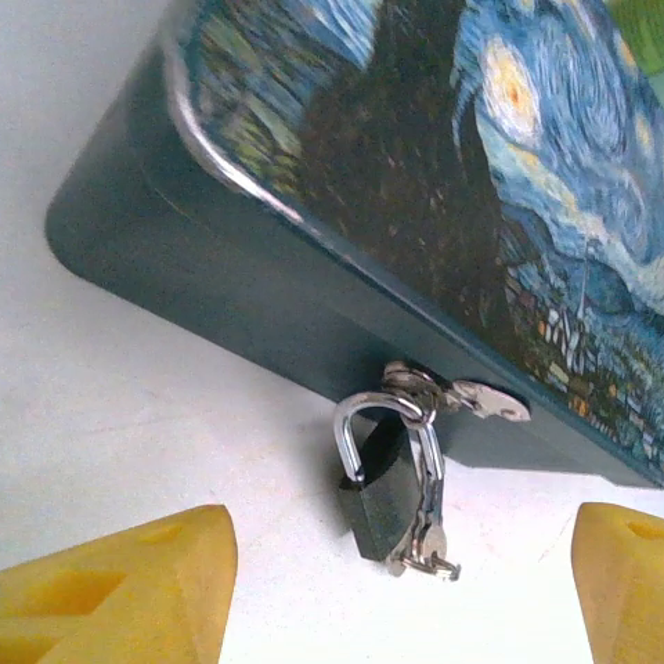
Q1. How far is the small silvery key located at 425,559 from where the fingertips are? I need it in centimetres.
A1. about 8.9 centimetres

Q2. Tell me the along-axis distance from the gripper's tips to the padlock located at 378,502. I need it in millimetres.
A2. about 50 millimetres

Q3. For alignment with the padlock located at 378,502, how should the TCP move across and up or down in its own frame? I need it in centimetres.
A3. left: 0.7 centimetres, down: 4.3 centimetres

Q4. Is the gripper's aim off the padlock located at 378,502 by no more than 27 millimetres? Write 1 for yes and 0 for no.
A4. 0

